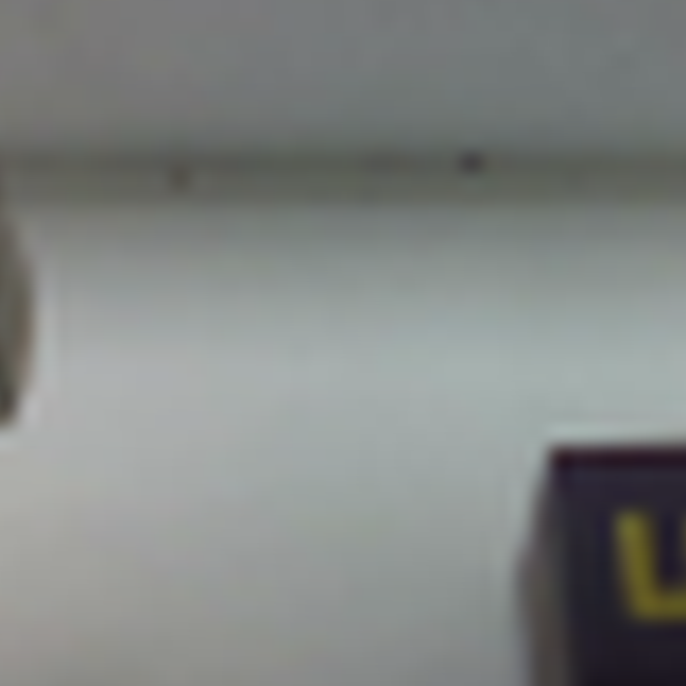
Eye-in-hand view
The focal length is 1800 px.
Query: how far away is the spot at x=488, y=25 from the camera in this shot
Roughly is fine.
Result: The camera is 27 centimetres from the spot at x=488, y=25.
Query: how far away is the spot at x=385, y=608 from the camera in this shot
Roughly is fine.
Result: The camera is 25 centimetres from the spot at x=385, y=608.
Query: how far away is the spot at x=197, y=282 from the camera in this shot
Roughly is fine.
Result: The camera is 28 centimetres from the spot at x=197, y=282.
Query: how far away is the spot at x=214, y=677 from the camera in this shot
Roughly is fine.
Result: The camera is 25 centimetres from the spot at x=214, y=677.
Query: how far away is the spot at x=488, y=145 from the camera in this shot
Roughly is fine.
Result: The camera is 29 centimetres from the spot at x=488, y=145.
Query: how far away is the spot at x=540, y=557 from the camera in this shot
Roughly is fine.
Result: The camera is 23 centimetres from the spot at x=540, y=557.
